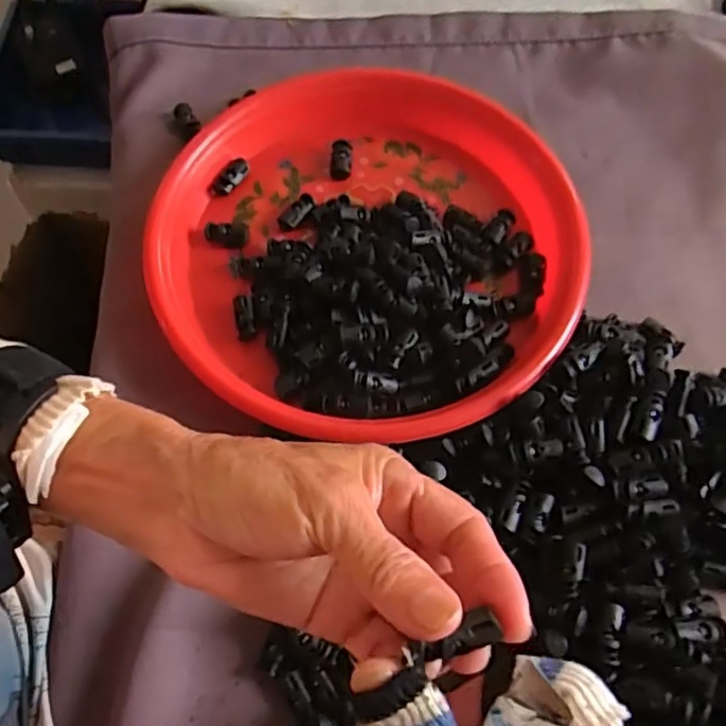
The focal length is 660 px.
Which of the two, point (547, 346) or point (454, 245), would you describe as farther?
point (454, 245)

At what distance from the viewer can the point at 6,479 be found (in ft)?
0.780

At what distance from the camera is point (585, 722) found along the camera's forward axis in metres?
0.188

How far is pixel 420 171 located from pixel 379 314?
0.129m

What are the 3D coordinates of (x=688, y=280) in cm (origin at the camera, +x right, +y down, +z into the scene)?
(19.9, -4.9, 42.5)

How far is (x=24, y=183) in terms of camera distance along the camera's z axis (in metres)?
0.839

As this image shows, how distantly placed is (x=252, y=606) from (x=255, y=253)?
0.249 m

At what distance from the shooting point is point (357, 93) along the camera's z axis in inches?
17.87

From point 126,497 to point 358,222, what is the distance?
0.813 ft

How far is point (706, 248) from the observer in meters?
0.435

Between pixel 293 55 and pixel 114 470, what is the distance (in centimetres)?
37.8

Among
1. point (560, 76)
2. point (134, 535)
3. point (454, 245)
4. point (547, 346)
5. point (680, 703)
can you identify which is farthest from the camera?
point (560, 76)

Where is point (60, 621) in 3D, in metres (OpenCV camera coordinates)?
(-0.157, 0.134, 0.324)

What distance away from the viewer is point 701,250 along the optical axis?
43.5 cm

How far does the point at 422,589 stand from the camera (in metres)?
0.193

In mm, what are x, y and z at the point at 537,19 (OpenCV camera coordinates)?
(126, -249, 511)

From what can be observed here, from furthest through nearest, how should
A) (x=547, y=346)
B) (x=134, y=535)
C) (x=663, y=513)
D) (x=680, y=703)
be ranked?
1. (x=547, y=346)
2. (x=663, y=513)
3. (x=680, y=703)
4. (x=134, y=535)

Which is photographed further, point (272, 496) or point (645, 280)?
point (645, 280)

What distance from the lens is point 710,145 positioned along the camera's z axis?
0.462 m

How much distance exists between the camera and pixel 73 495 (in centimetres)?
23.8

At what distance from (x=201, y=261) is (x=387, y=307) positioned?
12.8 centimetres

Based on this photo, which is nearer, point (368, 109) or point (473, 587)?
point (473, 587)
